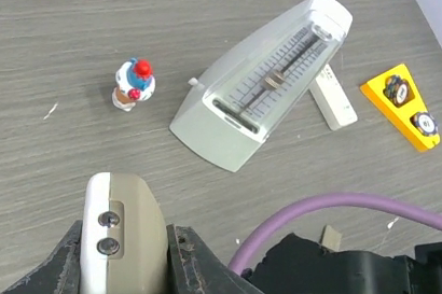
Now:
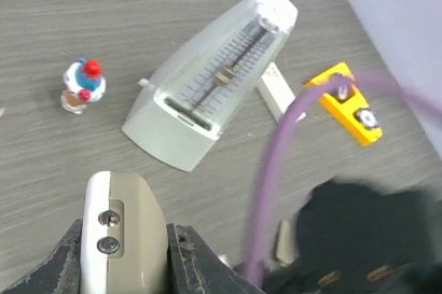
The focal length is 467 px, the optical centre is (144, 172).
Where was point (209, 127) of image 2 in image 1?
[256, 130]
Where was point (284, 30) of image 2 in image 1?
[337, 38]
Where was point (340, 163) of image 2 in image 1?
[392, 168]
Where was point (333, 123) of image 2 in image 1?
[388, 127]
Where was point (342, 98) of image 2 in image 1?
[399, 102]
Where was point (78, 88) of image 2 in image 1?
[128, 88]
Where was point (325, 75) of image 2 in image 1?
[382, 78]
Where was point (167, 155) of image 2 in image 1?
[213, 155]
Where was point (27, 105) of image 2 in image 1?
[79, 101]
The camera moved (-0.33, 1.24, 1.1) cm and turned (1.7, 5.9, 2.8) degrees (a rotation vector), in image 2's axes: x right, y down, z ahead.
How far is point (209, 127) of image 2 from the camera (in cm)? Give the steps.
Same point in image 1: (256, 130)
Lens distortion: small
Corrected for the turn = (256, 130) rotated by (-1.7, -5.9, -2.8) degrees = (204, 140)
Parallax in y = 140 - 127 = 13 px
Pixels from centre = 140 - 172 = -32 px
Depth = (focal length * move down - pixels from centre * move ahead) / parallax = (467 * 1.24 - (-32) * 1.1) / 13 = (579.08 - (-35.2)) / 13 = 614.28 / 13 = 47.3 cm
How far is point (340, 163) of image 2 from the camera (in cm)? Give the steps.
Same point in image 1: (392, 168)
Lens distortion: small
Corrected for the turn = (392, 168) rotated by (-1.7, -5.9, -2.8) degrees = (333, 171)
Parallax in y = 171 - 163 = 8 px, too small to triangulate
Depth by eye: about 64.9 cm
